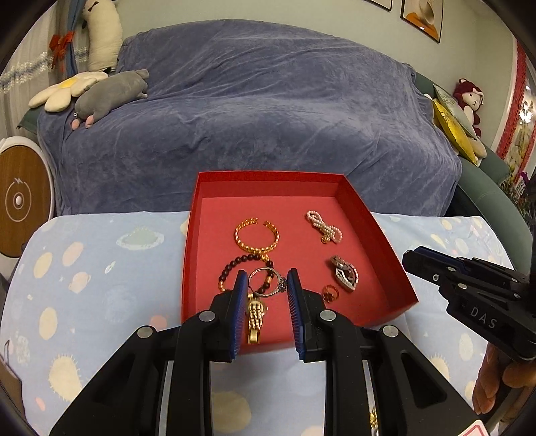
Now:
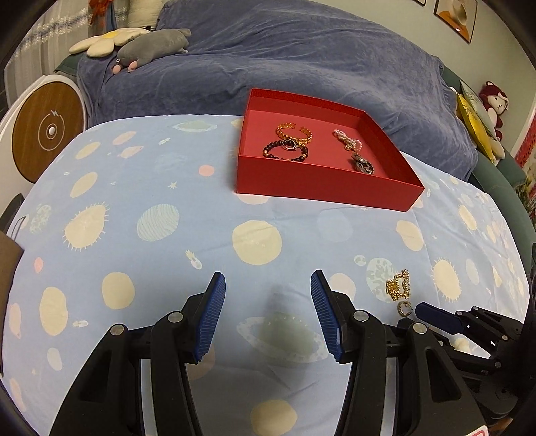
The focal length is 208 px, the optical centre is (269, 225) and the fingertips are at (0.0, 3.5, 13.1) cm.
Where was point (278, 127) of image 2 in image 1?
[236, 229]
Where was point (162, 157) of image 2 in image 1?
[111, 295]
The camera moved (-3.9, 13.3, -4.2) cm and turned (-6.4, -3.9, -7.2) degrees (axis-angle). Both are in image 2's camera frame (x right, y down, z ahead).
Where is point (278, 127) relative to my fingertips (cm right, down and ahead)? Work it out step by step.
Match in image 1: (236, 229)
Lens distortion: too large to triangulate
Estimated depth ≈ 31.4 cm
Right of the camera ≈ 1.5 cm
Down from the camera ≈ -16.0 cm
Offset = (right, down, depth) − fingertips = (1.5, -16.0, 31.4) − (0.0, 3.5, 13.1) = (1.5, -19.5, 18.3) cm
If I closed now, would that point be between the fingertips? no
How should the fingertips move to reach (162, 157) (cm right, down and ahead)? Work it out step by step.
Match in image 1: (111, 295)
Lens distortion: too large to triangulate
Estimated depth ≈ 24.7 cm
Right of the camera ≈ -14.6 cm
Down from the camera ≈ -9.4 cm
Offset = (right, down, depth) − fingertips = (-14.6, -9.4, 24.7) − (0.0, 3.5, 13.1) = (-14.6, -12.9, 11.6) cm
If I closed now, would that point be between the fingertips? no
